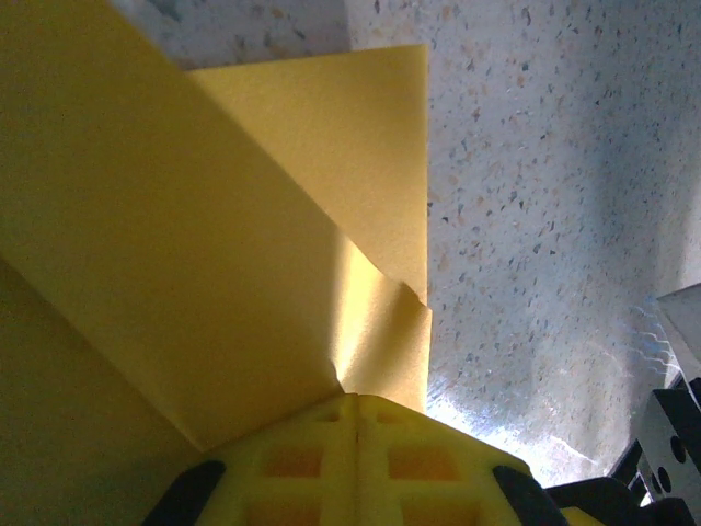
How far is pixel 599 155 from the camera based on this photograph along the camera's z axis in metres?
0.144

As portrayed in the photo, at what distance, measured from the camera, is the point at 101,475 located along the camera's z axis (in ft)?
0.191

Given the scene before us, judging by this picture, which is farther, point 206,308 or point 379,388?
point 379,388

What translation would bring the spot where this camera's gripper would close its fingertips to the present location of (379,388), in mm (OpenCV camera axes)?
(5, -6, 1)

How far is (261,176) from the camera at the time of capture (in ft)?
0.200

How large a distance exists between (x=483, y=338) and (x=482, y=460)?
6.4 centimetres

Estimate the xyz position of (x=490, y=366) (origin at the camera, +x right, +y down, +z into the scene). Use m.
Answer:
(0.044, 0.033, 0.133)

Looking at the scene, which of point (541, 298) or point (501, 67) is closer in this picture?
point (501, 67)

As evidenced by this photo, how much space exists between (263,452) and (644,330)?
0.894 ft

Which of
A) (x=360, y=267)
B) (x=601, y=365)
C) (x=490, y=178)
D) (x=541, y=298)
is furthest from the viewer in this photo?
(x=601, y=365)

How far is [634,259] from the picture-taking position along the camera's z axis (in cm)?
20.5

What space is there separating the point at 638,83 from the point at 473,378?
4.71 inches

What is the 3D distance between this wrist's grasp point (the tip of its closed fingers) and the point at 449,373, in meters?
0.036

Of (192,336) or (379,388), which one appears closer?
(192,336)

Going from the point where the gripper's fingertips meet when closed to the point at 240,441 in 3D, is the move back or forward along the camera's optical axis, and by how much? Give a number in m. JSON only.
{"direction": "back", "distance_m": 0.023}

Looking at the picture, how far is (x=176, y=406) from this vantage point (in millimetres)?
62

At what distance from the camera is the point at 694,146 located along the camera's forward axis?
0.220m

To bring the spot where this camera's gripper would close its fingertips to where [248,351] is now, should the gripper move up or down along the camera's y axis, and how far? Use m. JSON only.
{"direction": "up", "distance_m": 0.020}

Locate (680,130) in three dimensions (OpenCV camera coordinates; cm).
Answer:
(15.4, -6.1, 19.7)

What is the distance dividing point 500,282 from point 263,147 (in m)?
0.086

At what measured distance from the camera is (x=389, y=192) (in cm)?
8.0

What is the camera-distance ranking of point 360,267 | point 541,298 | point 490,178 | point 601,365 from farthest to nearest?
point 601,365 > point 541,298 > point 490,178 > point 360,267

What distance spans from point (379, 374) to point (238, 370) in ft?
0.116

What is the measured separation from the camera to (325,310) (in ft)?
0.252

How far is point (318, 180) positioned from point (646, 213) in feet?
0.631

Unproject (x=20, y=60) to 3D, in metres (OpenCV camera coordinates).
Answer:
(-0.033, -0.020, 0.042)

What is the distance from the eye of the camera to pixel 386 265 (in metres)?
0.086
